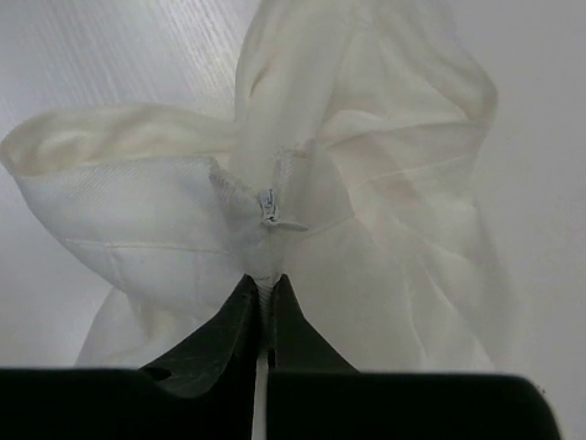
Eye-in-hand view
Pixel [62, 51] or pixel [428, 258], farther from camera?
Pixel [428, 258]
Straight-line distance, pixel [105, 332] to pixel [201, 82] (inches)?
7.1 inches
I want to know how far pixel [430, 164] is from the camera. In inches, please.
13.3 inches
Work out how far pixel [201, 82] is from the camera's viewpoint. In inches, please.
12.4 inches
Tell me the distance from the viewpoint to pixel [224, 13]. In inches, please.
12.1 inches
Pixel [105, 332] is how far from the camera (inches)?
13.1 inches
